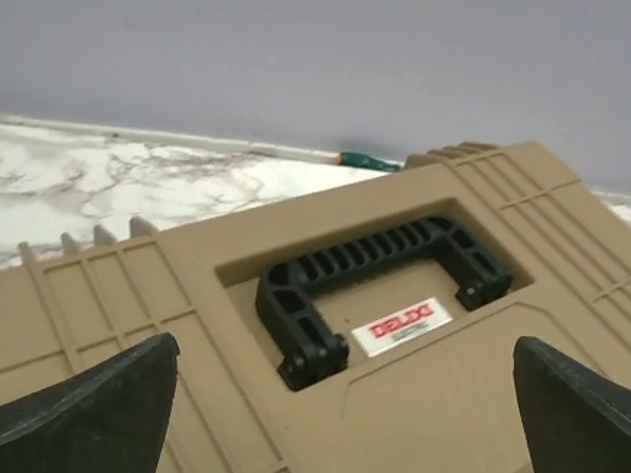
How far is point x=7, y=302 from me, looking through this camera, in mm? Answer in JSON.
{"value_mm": 251}
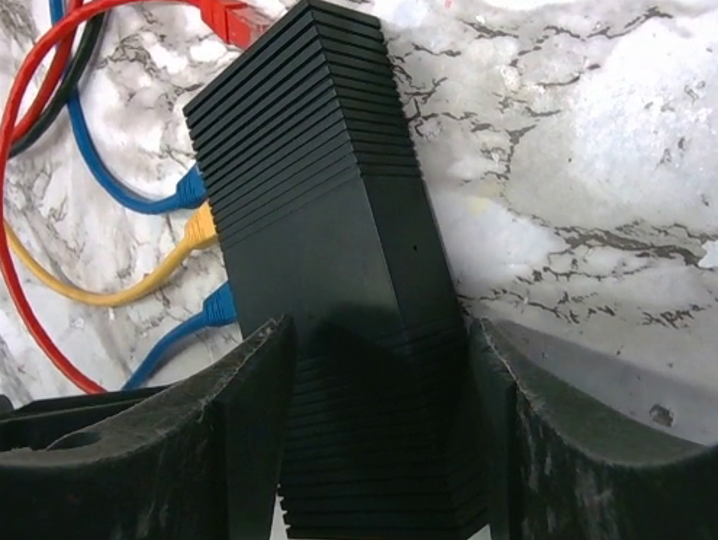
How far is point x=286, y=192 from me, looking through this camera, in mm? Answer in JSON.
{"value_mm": 157}
